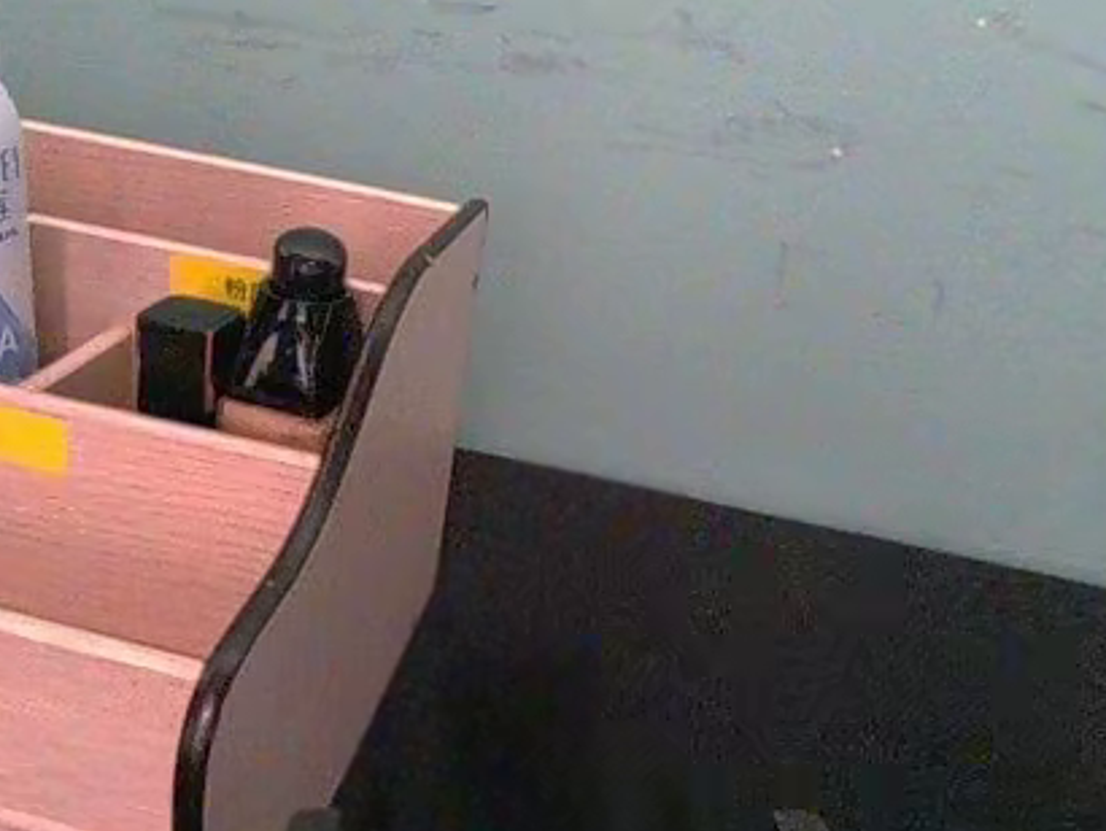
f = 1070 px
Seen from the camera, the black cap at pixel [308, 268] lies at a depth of 236 millimeters.
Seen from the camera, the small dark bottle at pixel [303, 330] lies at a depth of 240 millimeters.
